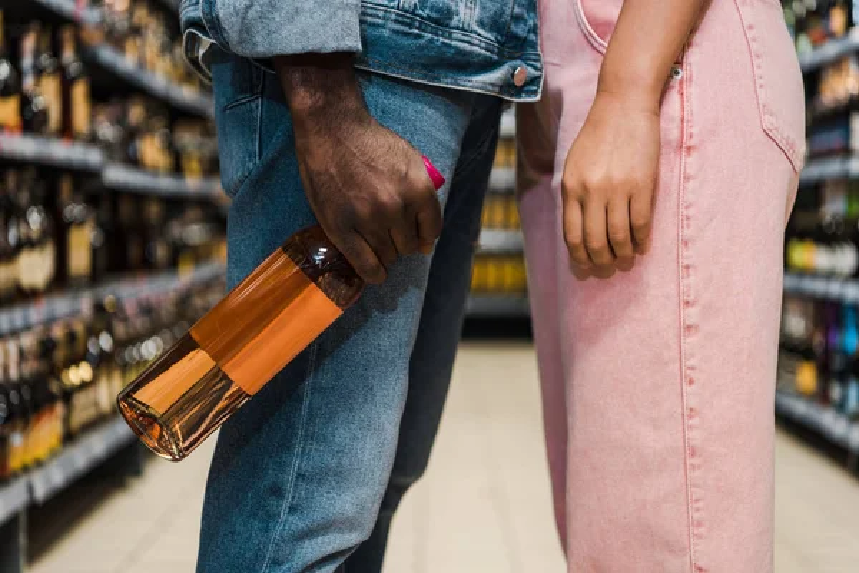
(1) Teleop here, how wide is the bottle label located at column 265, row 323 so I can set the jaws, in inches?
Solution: 3.5 in
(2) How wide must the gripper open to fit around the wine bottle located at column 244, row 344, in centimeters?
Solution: 6.4 cm
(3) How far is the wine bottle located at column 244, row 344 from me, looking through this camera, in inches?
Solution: 39.5 in
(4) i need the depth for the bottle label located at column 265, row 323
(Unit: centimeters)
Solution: 100.2 cm
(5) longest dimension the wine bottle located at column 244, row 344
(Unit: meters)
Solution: 0.286 m
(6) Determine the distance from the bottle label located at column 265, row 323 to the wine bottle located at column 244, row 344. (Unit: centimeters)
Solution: 2.2 cm
